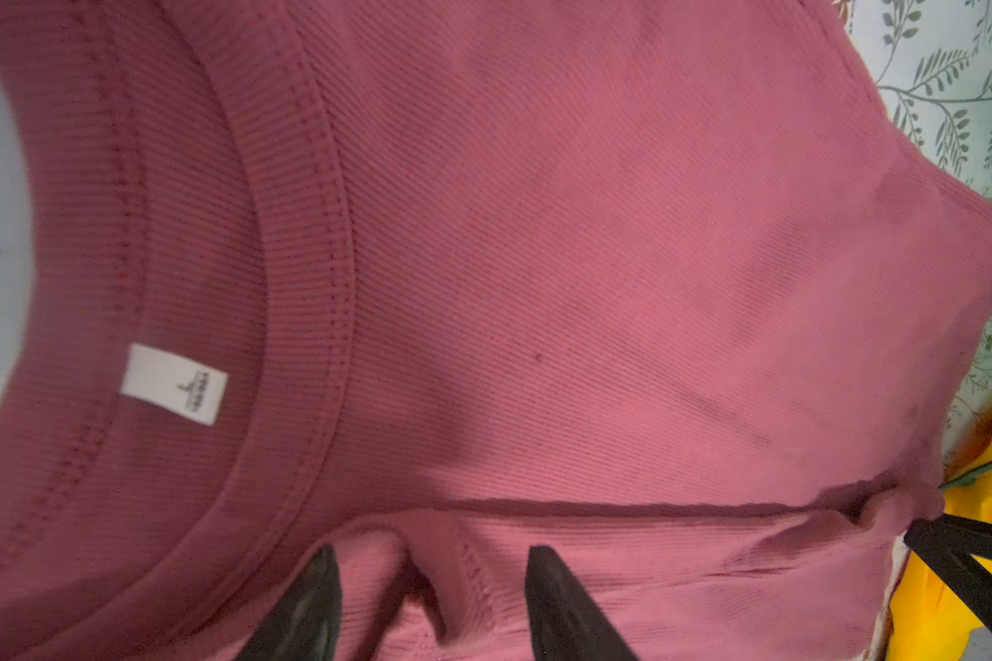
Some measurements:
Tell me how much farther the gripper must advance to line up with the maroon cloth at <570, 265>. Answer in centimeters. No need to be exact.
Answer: 5cm.
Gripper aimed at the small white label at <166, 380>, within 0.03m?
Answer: No.
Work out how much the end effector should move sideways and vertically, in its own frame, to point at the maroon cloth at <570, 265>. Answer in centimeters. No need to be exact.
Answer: Right: 4cm, up: 6cm.
